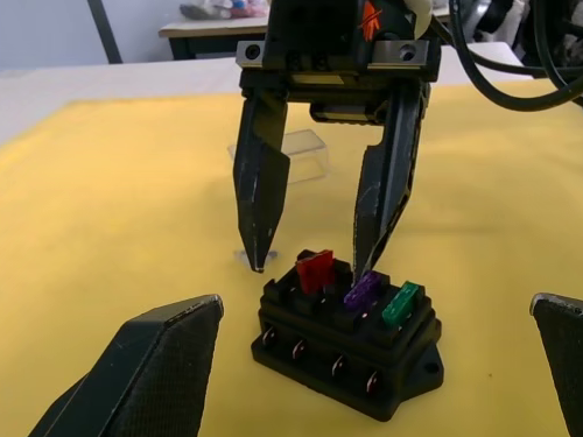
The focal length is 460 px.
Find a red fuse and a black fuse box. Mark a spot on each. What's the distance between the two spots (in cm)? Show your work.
Red fuse: pixel (315, 269), depth ≈ 17.9 cm
Black fuse box: pixel (343, 353), depth ≈ 17.0 cm
Gap in the image plane ≈ 3.3 cm
Depth gap = 17.9 - 17.0 = 0.9 cm
Distance = sqrt(gap in the image plane^2 + depth gap^2) = sqrt(3.3^2 + 0.9^2) = 3.4 cm
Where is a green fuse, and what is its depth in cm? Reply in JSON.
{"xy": [400, 307], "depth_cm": 16.5}
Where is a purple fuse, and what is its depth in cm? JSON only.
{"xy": [362, 295], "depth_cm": 17.2}
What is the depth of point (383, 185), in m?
0.163
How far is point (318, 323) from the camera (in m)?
0.172
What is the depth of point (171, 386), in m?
0.075
